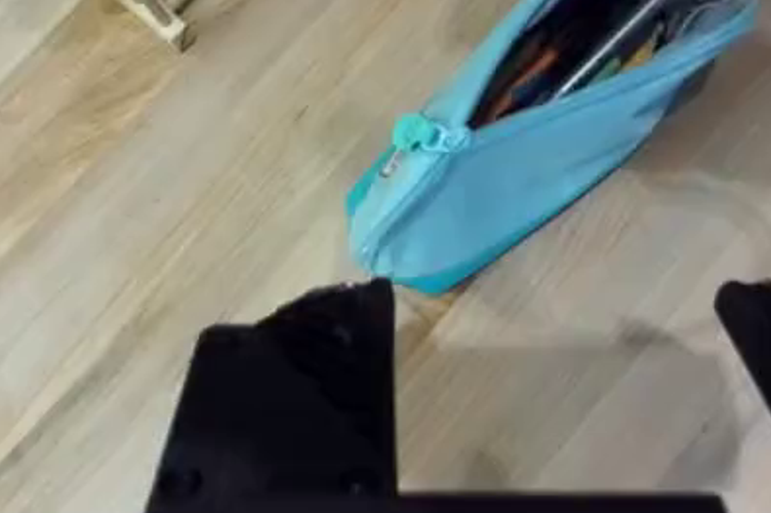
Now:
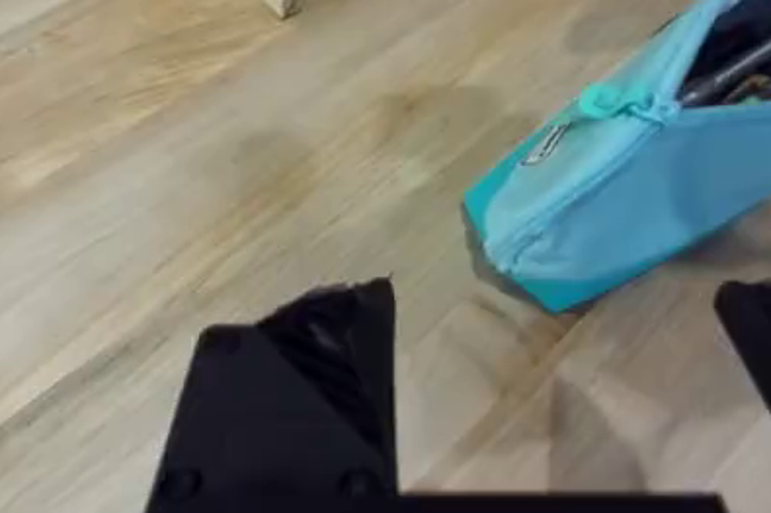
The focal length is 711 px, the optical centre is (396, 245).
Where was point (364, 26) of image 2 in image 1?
[253, 41]
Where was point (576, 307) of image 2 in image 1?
[455, 286]
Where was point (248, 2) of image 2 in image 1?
[150, 42]
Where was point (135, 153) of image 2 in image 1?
[79, 207]
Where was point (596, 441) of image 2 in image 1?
[473, 404]
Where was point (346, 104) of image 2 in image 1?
[243, 125]
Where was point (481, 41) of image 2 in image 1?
[362, 32]
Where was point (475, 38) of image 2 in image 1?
[356, 29]
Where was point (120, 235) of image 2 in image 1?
[77, 281]
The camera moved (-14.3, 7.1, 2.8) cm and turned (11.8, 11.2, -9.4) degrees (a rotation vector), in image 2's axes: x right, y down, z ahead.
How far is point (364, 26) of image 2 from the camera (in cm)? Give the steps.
Same point in image 1: (253, 41)
Lens distortion: small
Corrected for the turn = (253, 41) rotated by (-11.8, -11.2, 9.4) degrees = (135, 153)
Disparity in x = 135 − 364 = -229 px
Pixels from centre = 135 − 396 = -261 px
Depth = (focal length × move right − pixels from centre × move ahead) ÷ disparity = (711 × (-14.3) − (-261) × 2.8) ÷ (-229) = (-10167.3 − (-730.8)) ÷ (-229) = -9436.5 ÷ (-229) = 41.2 cm
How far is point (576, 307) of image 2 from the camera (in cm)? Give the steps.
Same point in image 1: (455, 286)
Lens distortion: small
Corrected for the turn = (455, 286) rotated by (-11.8, -11.2, 9.4) degrees = (295, 435)
Disparity in x = 295 − 576 = -281 px
Pixels from centre = 295 − 396 = -101 px
Depth = (focal length × move right − pixels from centre × move ahead) ÷ disparity = (711 × (-14.3) − (-101) × 2.8) ÷ (-281) = (-10167.3 − (-282.8)) ÷ (-281) = -9884.5 ÷ (-281) = 35.2 cm
